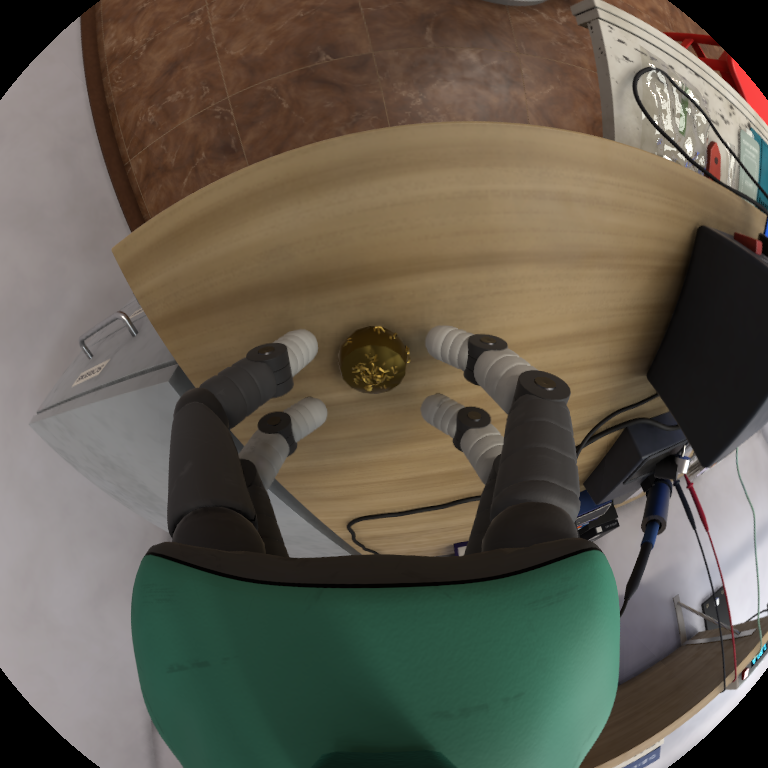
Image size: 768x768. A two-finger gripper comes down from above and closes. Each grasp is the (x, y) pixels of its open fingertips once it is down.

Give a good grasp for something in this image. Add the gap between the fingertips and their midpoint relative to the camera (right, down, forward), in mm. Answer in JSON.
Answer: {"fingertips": [[316, 355], [429, 354]], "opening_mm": 58, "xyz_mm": [-6, -15, 146]}

